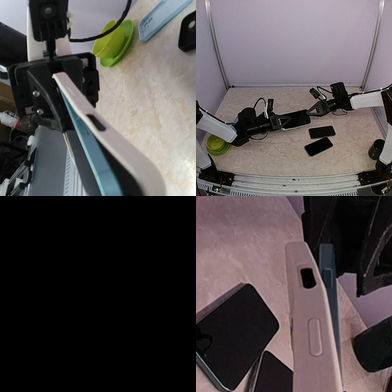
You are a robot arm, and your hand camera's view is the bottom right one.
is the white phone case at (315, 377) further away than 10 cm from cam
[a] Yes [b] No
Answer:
b
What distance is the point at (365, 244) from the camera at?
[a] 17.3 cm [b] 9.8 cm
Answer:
a
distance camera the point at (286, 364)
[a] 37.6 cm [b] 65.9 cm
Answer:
a
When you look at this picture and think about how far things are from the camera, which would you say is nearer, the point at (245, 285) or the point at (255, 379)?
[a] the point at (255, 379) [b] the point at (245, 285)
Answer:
a
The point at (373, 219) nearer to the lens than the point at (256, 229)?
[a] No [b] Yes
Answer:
b
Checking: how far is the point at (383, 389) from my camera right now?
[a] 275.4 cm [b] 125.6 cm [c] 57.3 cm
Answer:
c
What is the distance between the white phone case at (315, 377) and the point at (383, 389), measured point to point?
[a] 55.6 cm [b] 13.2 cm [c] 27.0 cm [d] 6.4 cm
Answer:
a
